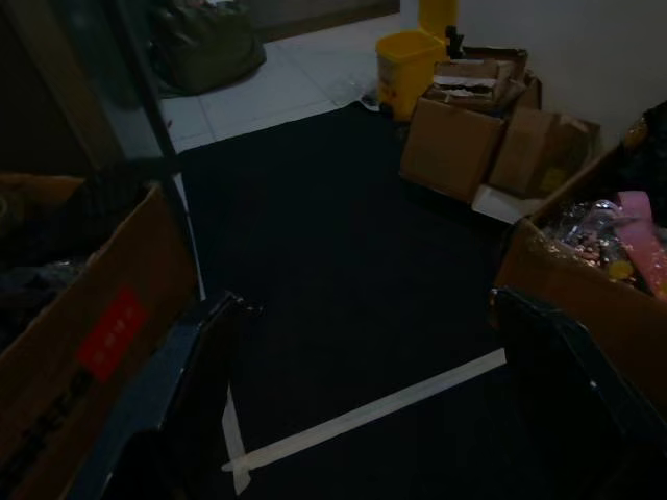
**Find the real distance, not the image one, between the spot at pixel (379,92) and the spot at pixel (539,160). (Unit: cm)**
roughly 83.2 cm

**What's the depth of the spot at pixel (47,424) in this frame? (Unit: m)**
roughly 0.429 m

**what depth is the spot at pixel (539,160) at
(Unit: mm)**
roughly 1027 mm

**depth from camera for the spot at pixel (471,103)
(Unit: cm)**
roughly 111.2 cm

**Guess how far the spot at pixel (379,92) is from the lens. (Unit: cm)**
roughly 167.8 cm

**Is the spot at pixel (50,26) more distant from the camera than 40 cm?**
yes

